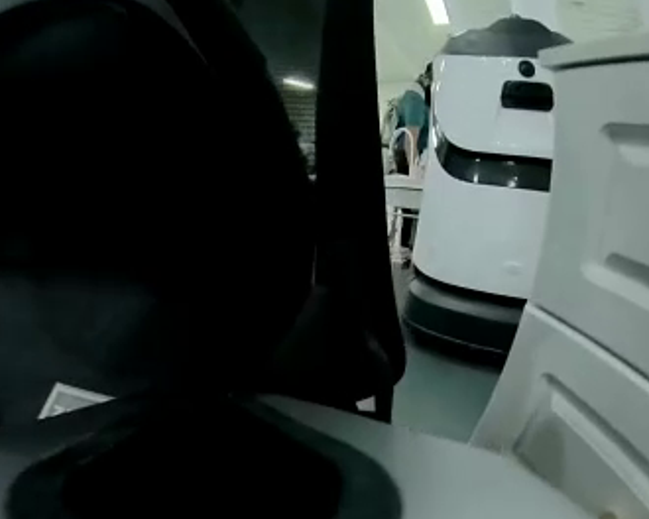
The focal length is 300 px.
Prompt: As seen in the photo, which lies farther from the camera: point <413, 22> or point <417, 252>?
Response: Point <413, 22>

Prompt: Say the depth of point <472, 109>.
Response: 875 millimeters

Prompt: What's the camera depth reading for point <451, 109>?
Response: 932 millimeters

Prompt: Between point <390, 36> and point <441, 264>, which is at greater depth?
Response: Point <390, 36>

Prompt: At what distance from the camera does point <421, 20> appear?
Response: 3331 millimeters

